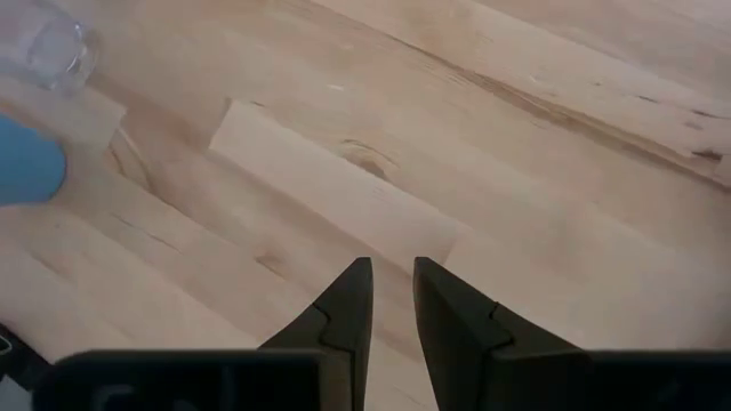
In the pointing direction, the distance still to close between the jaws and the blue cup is 6.6 inches.
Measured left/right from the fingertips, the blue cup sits 10.0 inches to the left.
